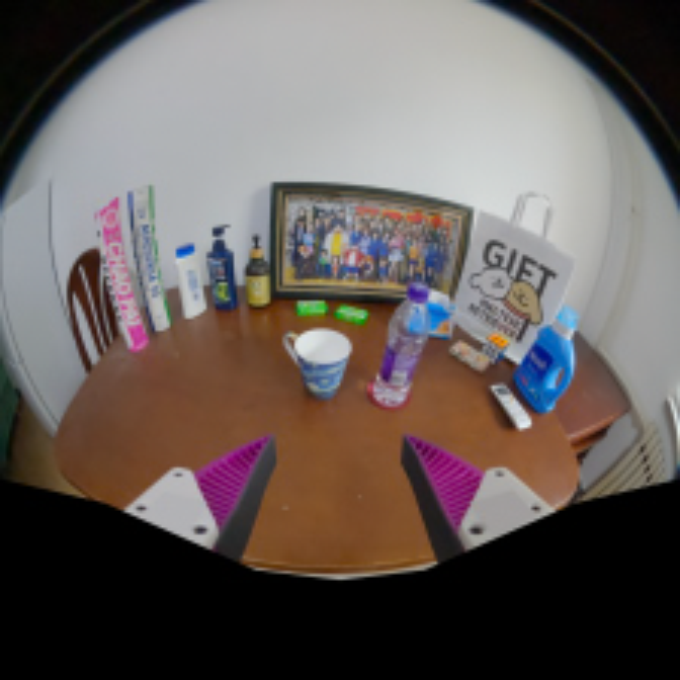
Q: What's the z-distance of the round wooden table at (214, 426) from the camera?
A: 400 mm
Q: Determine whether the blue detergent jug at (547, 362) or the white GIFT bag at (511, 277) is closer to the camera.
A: the blue detergent jug
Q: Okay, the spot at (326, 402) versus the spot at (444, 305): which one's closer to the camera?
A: the spot at (326, 402)
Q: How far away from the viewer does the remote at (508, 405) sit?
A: 470 mm
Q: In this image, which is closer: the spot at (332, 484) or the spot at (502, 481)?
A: the spot at (502, 481)
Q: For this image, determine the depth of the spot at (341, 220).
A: 700 mm
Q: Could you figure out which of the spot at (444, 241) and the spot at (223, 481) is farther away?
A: the spot at (444, 241)
